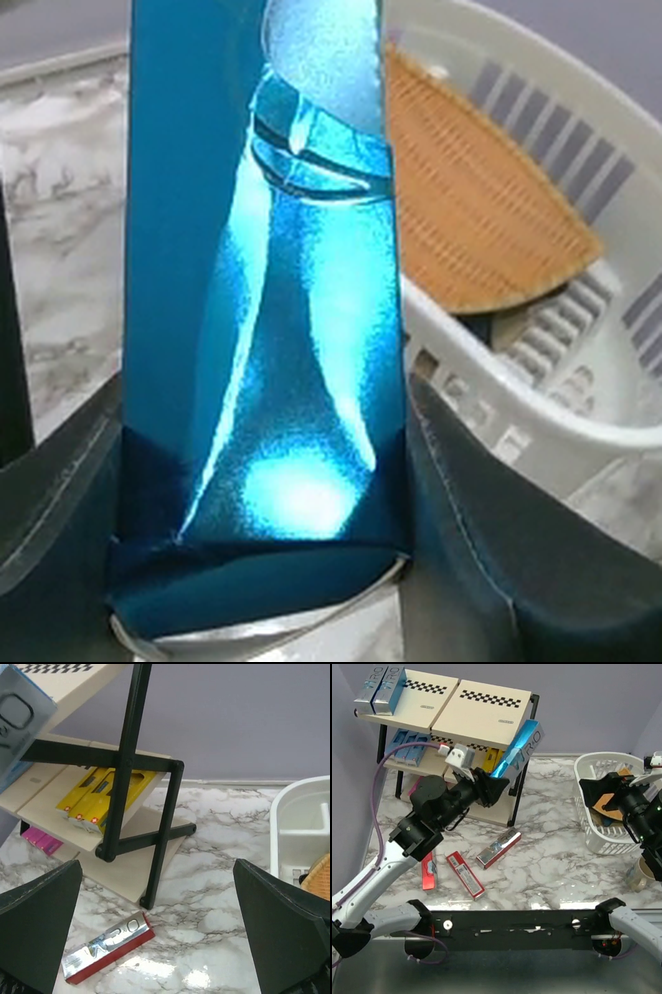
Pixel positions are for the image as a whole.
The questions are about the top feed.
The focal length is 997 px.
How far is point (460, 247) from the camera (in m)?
0.741
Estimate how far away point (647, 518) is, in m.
0.707
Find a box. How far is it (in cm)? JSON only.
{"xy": [267, 155], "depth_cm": 13.3}
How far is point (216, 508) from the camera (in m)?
0.115
